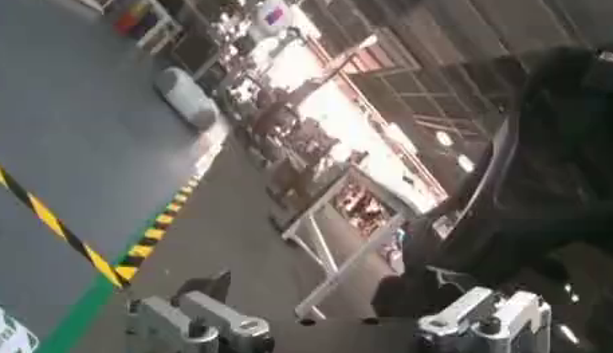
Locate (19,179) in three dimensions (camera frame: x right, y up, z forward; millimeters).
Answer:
(-769, -7, 1187)

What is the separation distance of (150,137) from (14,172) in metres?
1.576

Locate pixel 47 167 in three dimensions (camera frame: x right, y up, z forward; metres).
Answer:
(-0.803, 0.029, 1.376)

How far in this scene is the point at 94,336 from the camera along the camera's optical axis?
96.7cm

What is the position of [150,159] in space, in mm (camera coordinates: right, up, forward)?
(-836, 93, 2393)

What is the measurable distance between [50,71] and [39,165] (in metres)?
0.969

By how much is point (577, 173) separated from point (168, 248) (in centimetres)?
138.4

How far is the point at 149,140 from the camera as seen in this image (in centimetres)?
266.1

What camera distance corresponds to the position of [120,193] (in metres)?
1.690

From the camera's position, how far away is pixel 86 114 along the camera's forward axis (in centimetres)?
206.8

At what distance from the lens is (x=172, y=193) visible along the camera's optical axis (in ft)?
7.363

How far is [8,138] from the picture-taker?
1.304 meters

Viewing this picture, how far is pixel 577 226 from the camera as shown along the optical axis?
62.2 centimetres

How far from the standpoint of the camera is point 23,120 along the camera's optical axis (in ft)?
4.863

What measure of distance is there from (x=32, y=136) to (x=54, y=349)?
0.866 meters

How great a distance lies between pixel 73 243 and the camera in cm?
116.9

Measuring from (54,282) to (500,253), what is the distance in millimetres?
926

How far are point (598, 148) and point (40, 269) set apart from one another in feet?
3.656
